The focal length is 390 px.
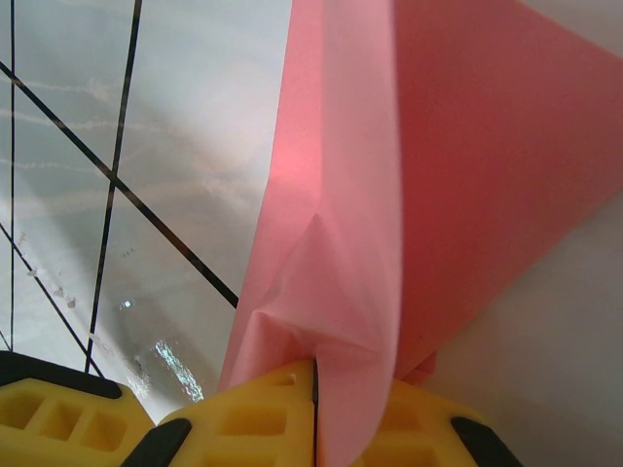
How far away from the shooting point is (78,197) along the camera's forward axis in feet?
0.54

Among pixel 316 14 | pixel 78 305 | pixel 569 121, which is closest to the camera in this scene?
pixel 569 121

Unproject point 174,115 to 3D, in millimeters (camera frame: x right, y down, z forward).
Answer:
(-41, -37, 114)

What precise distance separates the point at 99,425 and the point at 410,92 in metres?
0.12

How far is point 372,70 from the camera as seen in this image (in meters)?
0.07

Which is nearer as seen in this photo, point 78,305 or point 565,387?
point 565,387

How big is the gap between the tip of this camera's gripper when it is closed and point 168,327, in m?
0.07

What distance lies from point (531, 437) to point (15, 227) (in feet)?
0.88

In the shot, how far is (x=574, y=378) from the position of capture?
0.06 metres

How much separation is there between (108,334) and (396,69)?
0.17m

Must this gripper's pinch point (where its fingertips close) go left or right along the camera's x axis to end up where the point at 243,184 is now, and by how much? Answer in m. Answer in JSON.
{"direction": "left", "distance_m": 0.020}

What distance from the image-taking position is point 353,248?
0.249 ft

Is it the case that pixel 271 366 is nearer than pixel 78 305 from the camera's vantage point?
Yes

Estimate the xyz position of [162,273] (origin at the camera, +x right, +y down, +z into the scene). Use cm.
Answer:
(-5.2, 1.3, 13.4)

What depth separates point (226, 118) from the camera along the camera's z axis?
10.1 centimetres

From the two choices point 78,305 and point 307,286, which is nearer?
point 307,286

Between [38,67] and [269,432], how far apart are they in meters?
0.18

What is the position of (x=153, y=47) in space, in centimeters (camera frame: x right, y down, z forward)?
(-4.8, -5.7, 11.5)

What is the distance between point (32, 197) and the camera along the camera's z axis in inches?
7.81

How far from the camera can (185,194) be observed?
0.12 meters

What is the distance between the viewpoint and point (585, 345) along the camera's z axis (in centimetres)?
6.1

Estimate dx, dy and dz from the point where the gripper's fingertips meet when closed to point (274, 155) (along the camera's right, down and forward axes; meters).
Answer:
(-0.011, -0.054, 0.000)

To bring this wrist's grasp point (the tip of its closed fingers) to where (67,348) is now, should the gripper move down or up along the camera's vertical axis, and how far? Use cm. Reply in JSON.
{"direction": "down", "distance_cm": 2.6}

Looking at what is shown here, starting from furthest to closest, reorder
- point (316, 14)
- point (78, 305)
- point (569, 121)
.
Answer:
1. point (78, 305)
2. point (316, 14)
3. point (569, 121)

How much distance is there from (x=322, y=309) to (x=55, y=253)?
0.17m

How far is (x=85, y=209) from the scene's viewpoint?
163mm

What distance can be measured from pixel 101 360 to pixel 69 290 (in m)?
0.04
